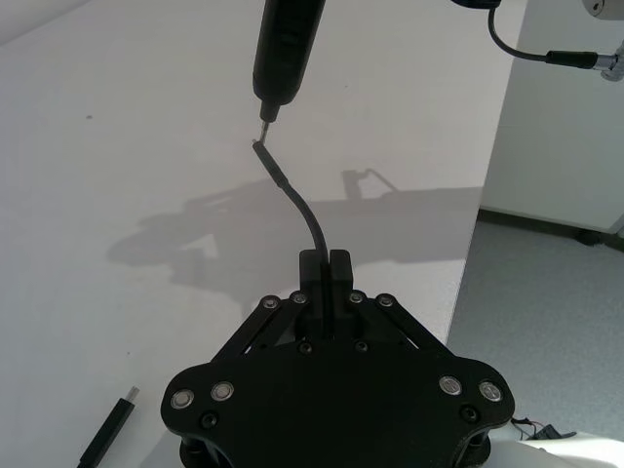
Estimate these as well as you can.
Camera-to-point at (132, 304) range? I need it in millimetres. about 281 mm
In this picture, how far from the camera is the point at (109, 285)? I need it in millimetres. about 290 mm
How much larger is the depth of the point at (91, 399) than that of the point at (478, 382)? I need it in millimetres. about 142 mm
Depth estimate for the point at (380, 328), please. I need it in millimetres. about 134 mm
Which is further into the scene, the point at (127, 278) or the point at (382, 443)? the point at (127, 278)
